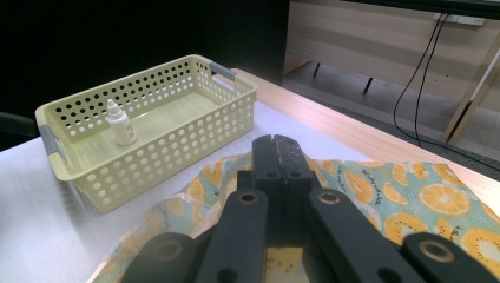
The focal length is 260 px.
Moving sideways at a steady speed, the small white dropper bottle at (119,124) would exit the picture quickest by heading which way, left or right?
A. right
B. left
B
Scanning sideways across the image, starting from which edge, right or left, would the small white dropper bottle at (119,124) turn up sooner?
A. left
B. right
A
